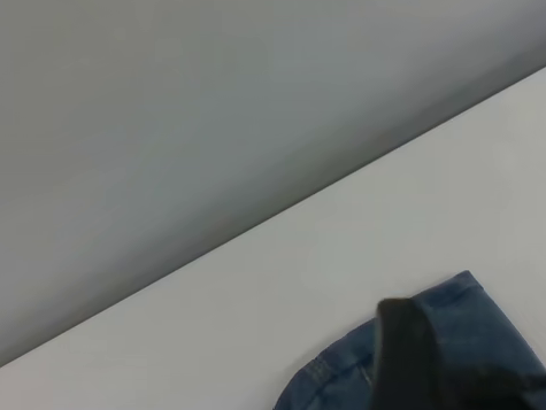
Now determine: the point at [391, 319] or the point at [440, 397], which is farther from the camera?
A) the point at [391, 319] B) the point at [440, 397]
A) the point at [391, 319]
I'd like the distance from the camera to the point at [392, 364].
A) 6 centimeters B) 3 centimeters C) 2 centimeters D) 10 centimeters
D) 10 centimeters
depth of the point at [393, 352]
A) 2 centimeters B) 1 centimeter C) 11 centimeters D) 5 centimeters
C) 11 centimeters
